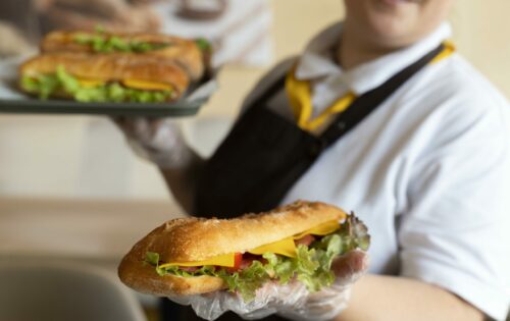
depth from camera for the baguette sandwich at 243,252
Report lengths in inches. 37.4 in.
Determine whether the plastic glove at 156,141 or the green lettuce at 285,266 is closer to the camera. The green lettuce.
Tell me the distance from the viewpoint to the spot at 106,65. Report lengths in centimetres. 152.8 cm.
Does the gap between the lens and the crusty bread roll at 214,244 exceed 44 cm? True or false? True.
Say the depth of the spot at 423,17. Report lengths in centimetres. 128.2 cm.
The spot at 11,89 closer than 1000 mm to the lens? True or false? False.
